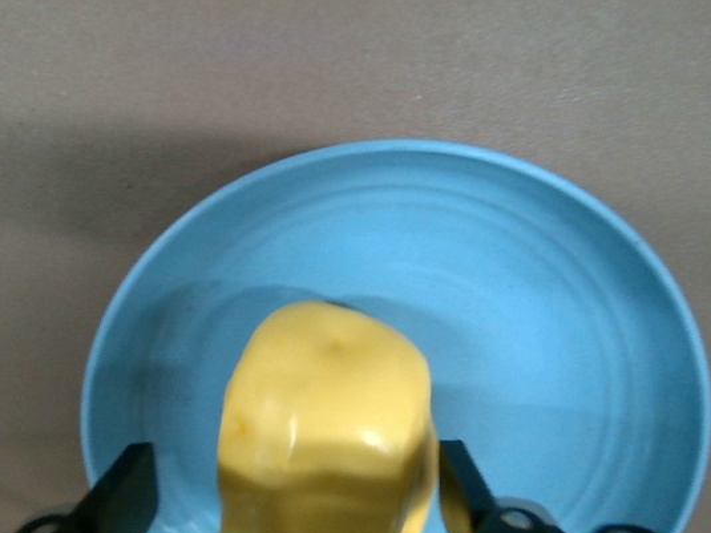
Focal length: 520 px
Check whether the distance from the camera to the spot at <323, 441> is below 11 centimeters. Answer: Nope
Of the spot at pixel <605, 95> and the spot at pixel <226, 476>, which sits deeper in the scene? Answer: spot at pixel <605, 95>
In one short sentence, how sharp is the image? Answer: The image is slightly soft and a bit grainy.
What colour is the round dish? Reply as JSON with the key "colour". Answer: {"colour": "blue"}
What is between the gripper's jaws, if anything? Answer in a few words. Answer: a shiny yellow object
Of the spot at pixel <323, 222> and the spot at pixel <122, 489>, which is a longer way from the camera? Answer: spot at pixel <323, 222>
